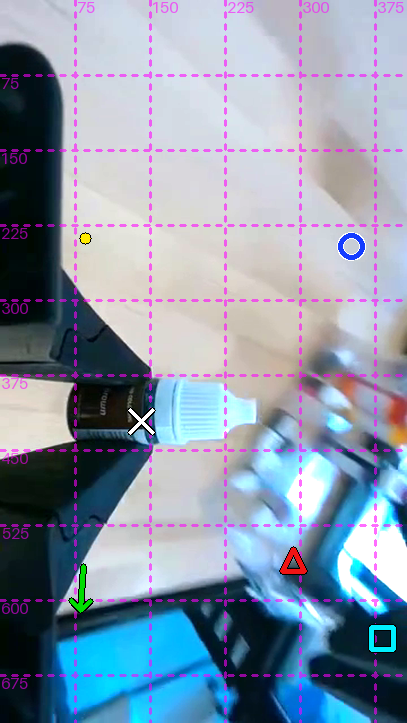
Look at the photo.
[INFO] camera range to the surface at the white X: 91 millimetres
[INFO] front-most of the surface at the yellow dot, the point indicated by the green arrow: The surface at the yellow dot
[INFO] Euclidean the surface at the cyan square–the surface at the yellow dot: 288 millimetres
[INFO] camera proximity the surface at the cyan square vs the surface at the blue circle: The surface at the cyan square
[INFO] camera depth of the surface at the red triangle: 522 millimetres
